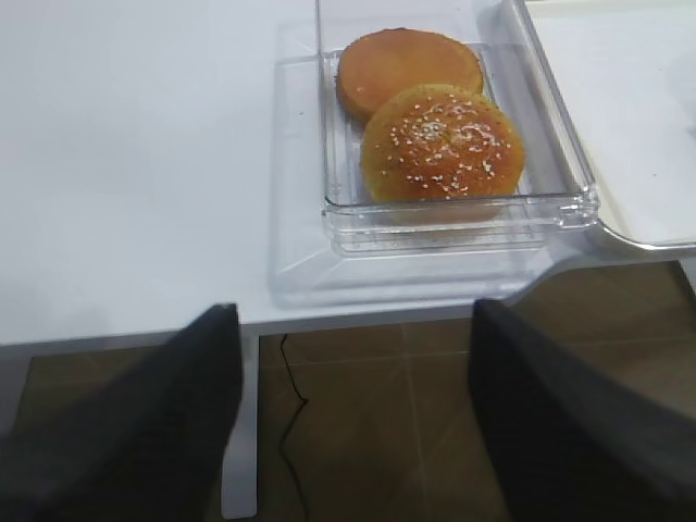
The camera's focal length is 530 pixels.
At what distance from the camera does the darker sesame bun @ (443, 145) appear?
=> About 10.8 inches.
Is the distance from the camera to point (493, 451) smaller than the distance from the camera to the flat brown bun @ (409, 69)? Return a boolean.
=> true
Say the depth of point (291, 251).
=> 11.9 inches or so.
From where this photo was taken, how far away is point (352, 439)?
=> Its depth is about 41.5 inches.
